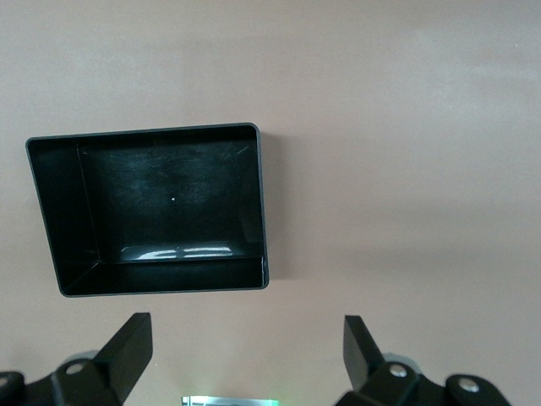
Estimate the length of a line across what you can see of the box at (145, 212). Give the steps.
True span ≈ 31.8 cm
Edges: (44, 219), (262, 205)
Span in pixels = sqrt((262 - 44)^2 + (219 - 205)^2) = 218 px
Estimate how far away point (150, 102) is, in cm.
52.6
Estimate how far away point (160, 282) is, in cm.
49.7
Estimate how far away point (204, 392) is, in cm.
64.9
